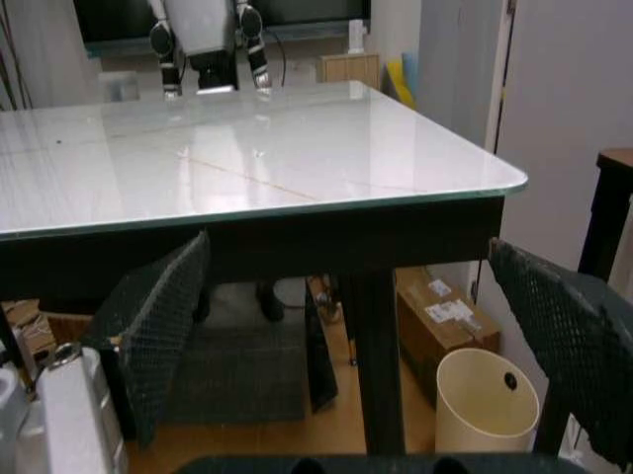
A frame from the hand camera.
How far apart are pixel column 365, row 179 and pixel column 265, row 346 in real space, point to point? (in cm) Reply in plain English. As the crow flies, pixel column 365, row 179 to pixel column 265, row 346 is 95.9 cm.
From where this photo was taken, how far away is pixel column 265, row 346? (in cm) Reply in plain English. Measured from the camera, pixel column 265, row 346 is 112.1 cm away.
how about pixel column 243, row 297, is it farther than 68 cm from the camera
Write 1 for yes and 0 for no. 1
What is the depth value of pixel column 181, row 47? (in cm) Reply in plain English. The camera is separated from pixel column 181, row 47 by 95.4 cm.
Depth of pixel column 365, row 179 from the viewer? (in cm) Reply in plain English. Looking through the camera, pixel column 365, row 179 is about 24.1 cm away.
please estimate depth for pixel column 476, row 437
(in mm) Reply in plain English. The depth of pixel column 476, row 437 is 685 mm.
